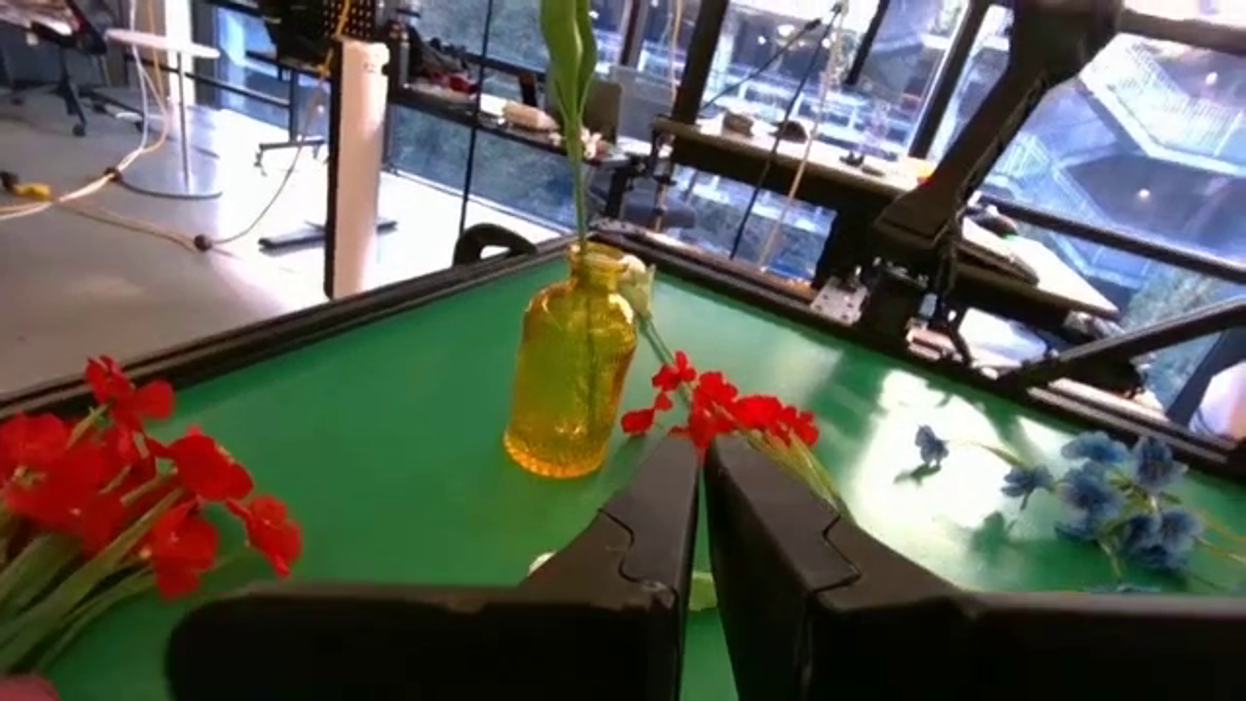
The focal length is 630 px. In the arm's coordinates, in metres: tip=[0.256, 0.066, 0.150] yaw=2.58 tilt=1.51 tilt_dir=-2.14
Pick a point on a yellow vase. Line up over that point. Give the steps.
Yellow vase: pixel (569, 380)
Where the gripper would land: below the picture
Gap right in the picture ≈ -0.021 m
Gap up in the picture ≈ 0.219 m
Picture right, in the arm's axes = (cos(yaw), sin(yaw)) = (cos(2.58), sin(2.58)) = (-0.846, 0.533)
Picture up, in the arm's axes = (-sin(yaw), cos(yaw)) = (-0.533, -0.846)
Move = gap right * picture right + gap up * picture up = -0.021 * (-0.846, 0.533) + 0.219 * (-0.533, -0.846) = (-0.099, -0.196) m
New position = tip + move = (0.256, 0.066) + (-0.099, -0.196) = (0.157, -0.130) m
Length of the move = sqrt((-0.099)^2 + (-0.196)^2) = 0.220 m
Lined up before moving (within 0.02 m)? 0.220 >= 0.02, so no
